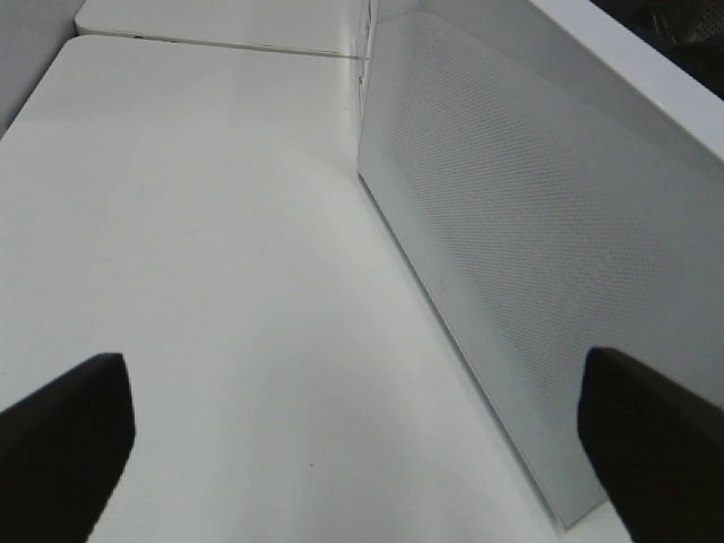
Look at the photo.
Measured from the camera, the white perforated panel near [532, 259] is 319 mm away.
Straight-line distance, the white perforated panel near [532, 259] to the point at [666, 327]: 89 mm.
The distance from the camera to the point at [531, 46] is 281 mm.
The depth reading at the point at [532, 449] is 370 mm.
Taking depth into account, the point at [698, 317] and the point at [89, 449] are 221 mm apart.
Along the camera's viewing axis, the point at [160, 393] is 388 mm out.
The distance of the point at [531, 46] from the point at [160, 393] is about 319 mm.
